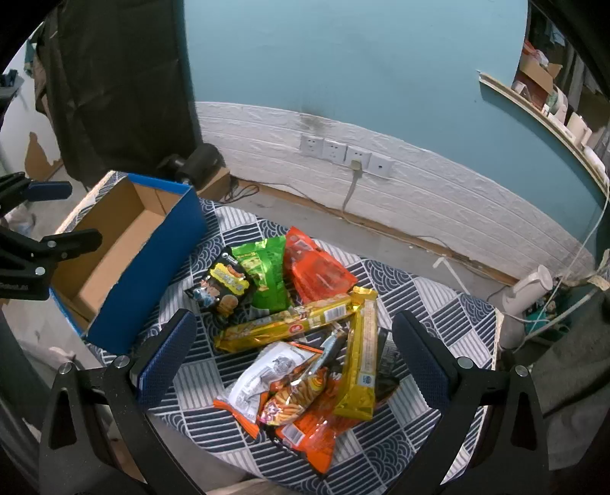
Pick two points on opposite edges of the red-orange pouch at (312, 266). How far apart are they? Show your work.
Actual size ≈ 8.5 cm
Endpoints: (294, 288), (326, 252)
Size in the image = √((326 − 294)² + (288 − 252)²) = 48 px
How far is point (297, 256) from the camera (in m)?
0.390
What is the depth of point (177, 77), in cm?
65.7
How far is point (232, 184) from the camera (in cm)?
109.4
